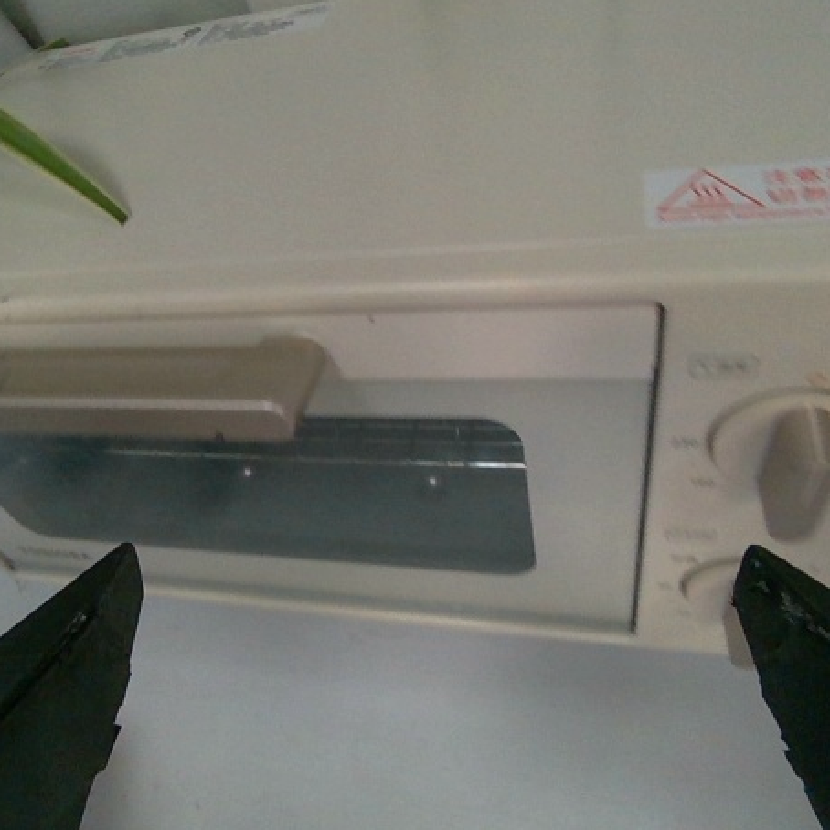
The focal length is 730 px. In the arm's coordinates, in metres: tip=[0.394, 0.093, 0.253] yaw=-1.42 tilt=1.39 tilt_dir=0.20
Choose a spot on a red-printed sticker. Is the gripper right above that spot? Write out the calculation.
Red-printed sticker: at (792, 192)
Where the gripper would land: (440, 628)
Gap right in the picture ≈ 0.088 m
Gap up in the picture ≈ 0.092 m
Picture right, in the arm's axes = (cos(yaw), sin(yaw)) = (cos(-1.42), sin(-1.42)) = (0.150, -0.989)
Picture up, in the arm's axes = (-sin(yaw), cos(yaw)) = (0.989, 0.150)
Move = gap right · picture right + gap up · picture up = 0.088 · (0.150, -0.989) + 0.092 · (0.989, 0.150) = (0.104, -0.073) m
New position = tip + move = (0.394, 0.093) + (0.104, -0.073) = (0.498, 0.020) m
Distance to move = √(0.104² + (-0.073)²) = 0.127 m
Lined up (within 0.02 m)? 0.127 ≥ 0.02, so no
